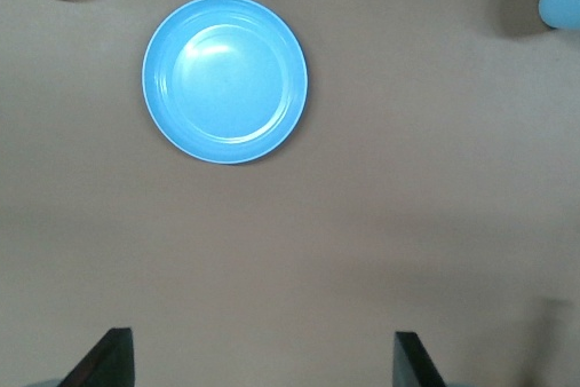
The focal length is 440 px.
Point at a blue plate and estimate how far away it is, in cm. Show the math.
Position in the image: (223, 76)
Opposite edges: (165, 20), (284, 139)
Size in the image = √((284 − 165)² + (139 − 20)²) = 168 px
Actual size ≈ 20.0 cm
Distance = focal length × actual size / size in the image = 440 × 20.0 / 168 = 52.4 cm
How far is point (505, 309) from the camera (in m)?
0.62
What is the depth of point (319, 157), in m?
0.58
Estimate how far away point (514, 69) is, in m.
0.56
